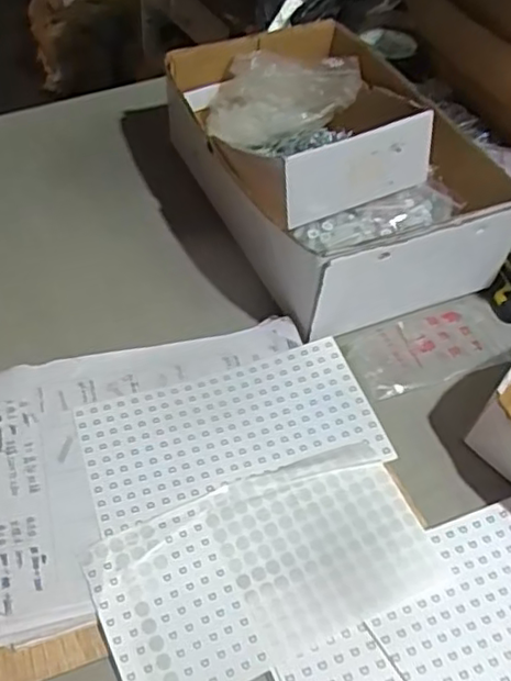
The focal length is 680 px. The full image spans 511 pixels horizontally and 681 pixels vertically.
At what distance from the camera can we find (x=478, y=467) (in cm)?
56.7

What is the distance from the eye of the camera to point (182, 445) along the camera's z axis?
0.536m

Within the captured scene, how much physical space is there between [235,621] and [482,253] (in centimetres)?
38.0

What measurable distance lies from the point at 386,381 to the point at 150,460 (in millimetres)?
214

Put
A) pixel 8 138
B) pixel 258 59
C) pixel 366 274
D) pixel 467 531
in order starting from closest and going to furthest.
pixel 467 531, pixel 366 274, pixel 258 59, pixel 8 138

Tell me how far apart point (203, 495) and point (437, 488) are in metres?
0.185

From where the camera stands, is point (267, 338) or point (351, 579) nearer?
point (351, 579)

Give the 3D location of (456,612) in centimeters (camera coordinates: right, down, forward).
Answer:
(13.4, 18.5, 47.5)

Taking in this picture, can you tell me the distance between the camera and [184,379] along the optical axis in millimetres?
578

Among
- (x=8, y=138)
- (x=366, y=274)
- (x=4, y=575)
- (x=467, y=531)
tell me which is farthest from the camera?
(x=8, y=138)

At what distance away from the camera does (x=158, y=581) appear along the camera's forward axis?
1.518 feet

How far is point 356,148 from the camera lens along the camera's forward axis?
0.594 meters

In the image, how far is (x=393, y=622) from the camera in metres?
0.464

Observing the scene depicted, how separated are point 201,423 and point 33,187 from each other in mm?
470

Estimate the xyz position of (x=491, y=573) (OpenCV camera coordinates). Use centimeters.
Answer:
(16.4, 16.4, 49.6)

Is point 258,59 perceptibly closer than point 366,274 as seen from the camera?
No

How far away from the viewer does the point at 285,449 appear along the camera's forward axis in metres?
0.541

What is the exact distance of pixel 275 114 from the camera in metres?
0.697

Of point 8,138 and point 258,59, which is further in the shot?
point 8,138

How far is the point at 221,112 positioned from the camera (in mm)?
737

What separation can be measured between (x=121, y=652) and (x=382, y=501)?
0.696 ft

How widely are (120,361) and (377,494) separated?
238 millimetres

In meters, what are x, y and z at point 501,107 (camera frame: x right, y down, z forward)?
(0.277, -0.267, 0.812)
